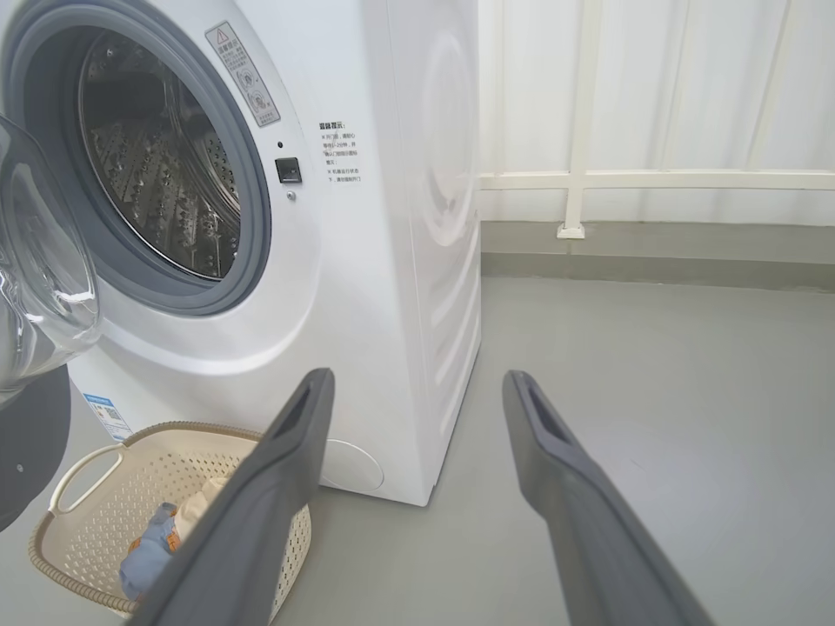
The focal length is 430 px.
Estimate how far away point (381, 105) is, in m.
0.327
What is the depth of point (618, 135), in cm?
107.1
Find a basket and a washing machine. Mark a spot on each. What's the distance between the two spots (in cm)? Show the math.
Basket: at (180, 453), depth: about 62.9 cm
Washing machine: at (253, 127), depth: about 37.4 cm
Difference across the image: about 40.1 cm
Depth difference = 62.9 - 37.4 = 25.5 cm
Distance = sqrt(difference across the image^2 + depth difference^2) = sqrt(40.1^2 + 25.5^2) = 47.5 cm
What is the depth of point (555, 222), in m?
1.277
